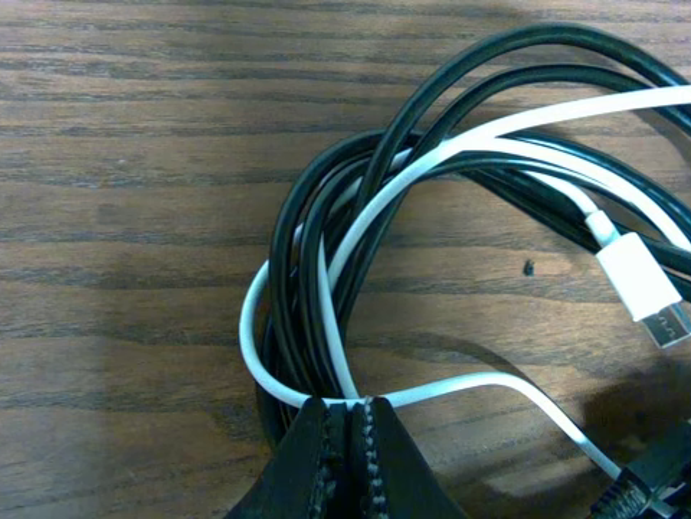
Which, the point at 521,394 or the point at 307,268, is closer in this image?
the point at 307,268

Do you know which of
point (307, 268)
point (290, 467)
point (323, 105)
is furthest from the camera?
point (323, 105)

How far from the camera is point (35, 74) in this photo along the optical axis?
106 millimetres

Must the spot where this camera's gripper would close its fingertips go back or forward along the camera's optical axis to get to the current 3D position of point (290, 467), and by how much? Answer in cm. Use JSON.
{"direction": "back", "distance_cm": 3.0}

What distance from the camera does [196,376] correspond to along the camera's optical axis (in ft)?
0.346

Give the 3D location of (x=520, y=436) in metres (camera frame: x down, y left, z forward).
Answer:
(0.045, -0.045, 0.118)

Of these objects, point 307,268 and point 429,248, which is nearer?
point 307,268

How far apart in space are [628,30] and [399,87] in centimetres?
7.6

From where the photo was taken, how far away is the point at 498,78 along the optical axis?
0.117 m

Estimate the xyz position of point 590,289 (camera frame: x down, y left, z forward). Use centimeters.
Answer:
(0.8, -6.7, 12.7)

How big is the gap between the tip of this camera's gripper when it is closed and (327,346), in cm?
1.6

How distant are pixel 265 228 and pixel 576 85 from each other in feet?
0.315

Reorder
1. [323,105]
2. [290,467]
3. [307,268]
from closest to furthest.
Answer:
[290,467] < [307,268] < [323,105]

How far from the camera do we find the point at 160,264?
0.107 metres

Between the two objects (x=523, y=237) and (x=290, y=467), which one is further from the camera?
(x=523, y=237)

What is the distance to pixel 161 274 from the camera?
106 mm

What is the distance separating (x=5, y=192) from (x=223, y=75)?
0.182 ft

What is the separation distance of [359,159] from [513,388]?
0.069 metres

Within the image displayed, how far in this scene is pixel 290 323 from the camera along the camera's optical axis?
0.098 m

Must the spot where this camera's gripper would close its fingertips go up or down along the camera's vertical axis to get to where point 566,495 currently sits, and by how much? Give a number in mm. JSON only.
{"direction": "down", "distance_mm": 27}

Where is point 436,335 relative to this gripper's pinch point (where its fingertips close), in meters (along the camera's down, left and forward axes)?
(-0.015, -0.023, 0.022)

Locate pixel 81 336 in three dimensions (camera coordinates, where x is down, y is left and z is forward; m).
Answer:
(0.017, 0.058, 0.102)

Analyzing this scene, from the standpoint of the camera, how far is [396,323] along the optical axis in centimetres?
11.5

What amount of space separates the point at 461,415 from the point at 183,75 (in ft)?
0.352

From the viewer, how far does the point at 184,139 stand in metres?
0.111

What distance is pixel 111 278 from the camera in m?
0.104

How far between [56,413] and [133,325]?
2.4 centimetres
